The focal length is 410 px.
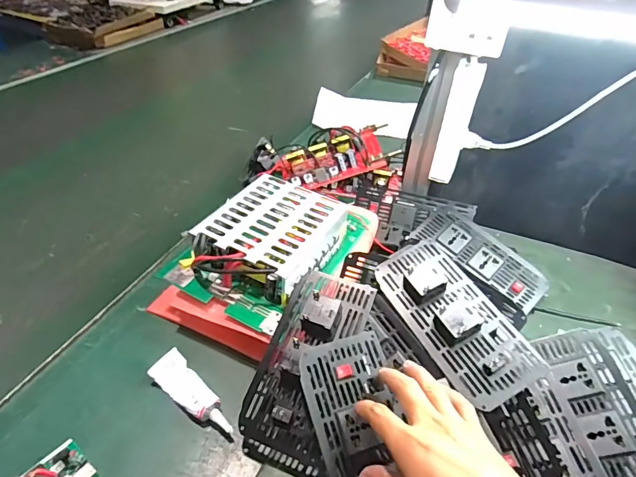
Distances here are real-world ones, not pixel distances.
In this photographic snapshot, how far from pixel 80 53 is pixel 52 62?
0.353ft

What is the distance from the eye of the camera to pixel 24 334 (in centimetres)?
50.9

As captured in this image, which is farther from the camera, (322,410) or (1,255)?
(1,255)

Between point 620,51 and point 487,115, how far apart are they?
0.170 m

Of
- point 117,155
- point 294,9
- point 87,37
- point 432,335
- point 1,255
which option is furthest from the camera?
point 294,9

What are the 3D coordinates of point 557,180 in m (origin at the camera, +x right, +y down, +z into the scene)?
(0.368, -0.089, 0.634)

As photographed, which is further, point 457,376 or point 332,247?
point 332,247

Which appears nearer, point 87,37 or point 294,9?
point 87,37

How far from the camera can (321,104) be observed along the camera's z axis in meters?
1.056

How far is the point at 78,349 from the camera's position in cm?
49.6

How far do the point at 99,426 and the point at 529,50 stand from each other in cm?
68.6

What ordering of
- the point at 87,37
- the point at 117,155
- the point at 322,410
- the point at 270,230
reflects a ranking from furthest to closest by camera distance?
the point at 87,37
the point at 117,155
the point at 270,230
the point at 322,410

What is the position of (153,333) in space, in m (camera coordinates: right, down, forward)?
(-0.208, 0.120, 0.521)

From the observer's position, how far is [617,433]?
0.402 metres

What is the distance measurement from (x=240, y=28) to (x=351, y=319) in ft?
5.718

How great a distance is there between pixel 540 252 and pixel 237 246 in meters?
0.489

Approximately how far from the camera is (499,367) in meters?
0.407

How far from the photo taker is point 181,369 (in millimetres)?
463

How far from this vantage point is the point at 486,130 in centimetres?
64.2

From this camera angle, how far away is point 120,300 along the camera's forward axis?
55.5 cm

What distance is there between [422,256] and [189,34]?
1547 mm

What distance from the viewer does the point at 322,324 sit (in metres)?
0.435

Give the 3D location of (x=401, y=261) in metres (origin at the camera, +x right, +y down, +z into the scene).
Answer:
(0.099, 0.027, 0.488)
